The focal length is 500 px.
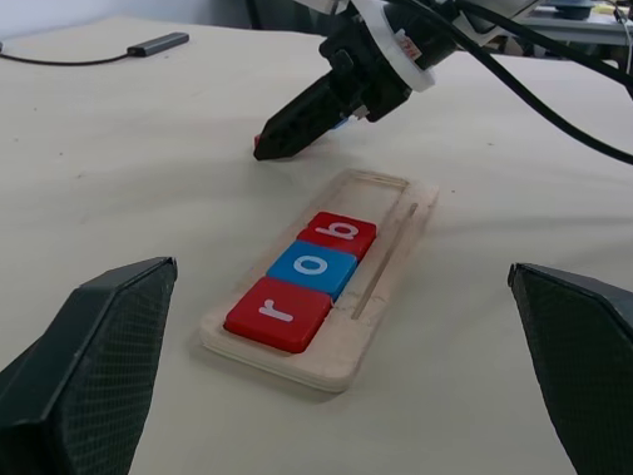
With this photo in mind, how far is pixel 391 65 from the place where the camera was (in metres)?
0.29

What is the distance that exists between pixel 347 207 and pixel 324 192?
25 mm

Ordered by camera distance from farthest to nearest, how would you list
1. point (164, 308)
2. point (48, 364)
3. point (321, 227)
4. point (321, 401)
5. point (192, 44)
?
point (192, 44) > point (321, 227) > point (321, 401) > point (164, 308) > point (48, 364)

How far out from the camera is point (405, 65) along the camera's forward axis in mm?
292

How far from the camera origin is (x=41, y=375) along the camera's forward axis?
0.06m

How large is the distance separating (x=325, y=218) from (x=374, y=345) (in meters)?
0.09

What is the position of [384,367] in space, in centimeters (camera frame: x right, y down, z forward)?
(2.8, 5.4, 20.3)

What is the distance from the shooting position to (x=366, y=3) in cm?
28.1

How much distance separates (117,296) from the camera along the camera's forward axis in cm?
7.4

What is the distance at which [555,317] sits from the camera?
0.09m

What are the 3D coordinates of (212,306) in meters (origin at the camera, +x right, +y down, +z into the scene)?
(-0.050, 0.033, 0.235)

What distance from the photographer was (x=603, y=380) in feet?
0.24

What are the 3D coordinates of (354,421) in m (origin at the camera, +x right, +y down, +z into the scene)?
(0.014, 0.068, 0.179)

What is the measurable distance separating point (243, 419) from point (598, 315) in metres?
0.14

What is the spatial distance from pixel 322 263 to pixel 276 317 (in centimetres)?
4.4

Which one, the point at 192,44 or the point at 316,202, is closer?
the point at 316,202

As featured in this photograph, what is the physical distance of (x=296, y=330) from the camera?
0.20 metres

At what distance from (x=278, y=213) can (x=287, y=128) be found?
69 millimetres

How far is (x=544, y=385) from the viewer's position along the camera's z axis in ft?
0.29

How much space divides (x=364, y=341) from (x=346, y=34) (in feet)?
0.65

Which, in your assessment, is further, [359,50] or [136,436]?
[359,50]

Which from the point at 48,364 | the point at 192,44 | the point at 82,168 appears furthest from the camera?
the point at 192,44

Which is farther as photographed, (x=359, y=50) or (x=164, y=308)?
(x=359, y=50)
